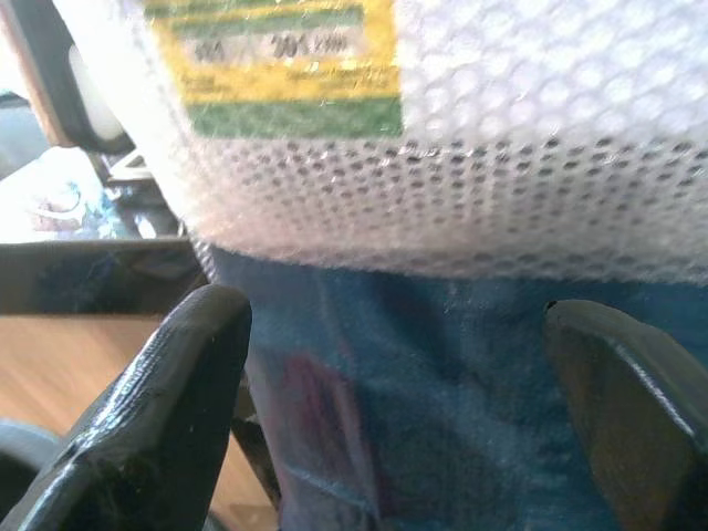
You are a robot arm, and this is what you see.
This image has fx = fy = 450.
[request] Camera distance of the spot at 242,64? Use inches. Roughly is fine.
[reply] 6 in or so.
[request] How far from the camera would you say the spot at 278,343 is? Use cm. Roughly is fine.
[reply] Depth: 26 cm.
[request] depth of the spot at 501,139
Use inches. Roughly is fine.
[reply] About 6 in from the camera.
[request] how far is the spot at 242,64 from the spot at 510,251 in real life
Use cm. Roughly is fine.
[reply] Straight line: 12 cm.
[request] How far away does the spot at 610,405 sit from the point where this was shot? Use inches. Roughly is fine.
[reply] Estimated at 3 in.
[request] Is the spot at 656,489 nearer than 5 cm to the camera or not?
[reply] No
